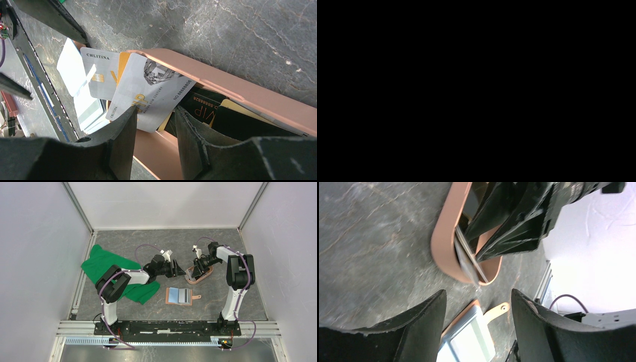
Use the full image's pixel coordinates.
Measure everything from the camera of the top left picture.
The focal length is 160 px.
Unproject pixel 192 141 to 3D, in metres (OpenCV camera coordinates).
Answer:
(0.016, 0.023, 0.074)

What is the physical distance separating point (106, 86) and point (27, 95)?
58 mm

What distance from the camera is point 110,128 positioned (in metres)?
0.091

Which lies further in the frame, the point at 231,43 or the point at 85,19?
the point at 85,19

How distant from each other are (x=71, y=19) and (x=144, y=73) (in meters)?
0.079

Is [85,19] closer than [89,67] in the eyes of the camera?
No

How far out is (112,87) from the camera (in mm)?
147

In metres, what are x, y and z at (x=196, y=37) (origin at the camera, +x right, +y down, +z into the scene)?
(0.032, -0.043, 0.133)

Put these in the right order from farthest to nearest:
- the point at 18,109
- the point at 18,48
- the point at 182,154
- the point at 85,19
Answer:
the point at 18,109
the point at 18,48
the point at 85,19
the point at 182,154

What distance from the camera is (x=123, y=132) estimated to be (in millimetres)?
89

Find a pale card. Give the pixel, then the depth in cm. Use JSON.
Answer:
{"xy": [153, 90], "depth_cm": 13.4}

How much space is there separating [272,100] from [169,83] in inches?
2.68

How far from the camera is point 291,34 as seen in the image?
96 millimetres

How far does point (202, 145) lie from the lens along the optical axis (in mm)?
63

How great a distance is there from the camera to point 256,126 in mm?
112

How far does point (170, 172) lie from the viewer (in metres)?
0.145

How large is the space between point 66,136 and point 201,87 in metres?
0.384

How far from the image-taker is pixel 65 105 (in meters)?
0.348
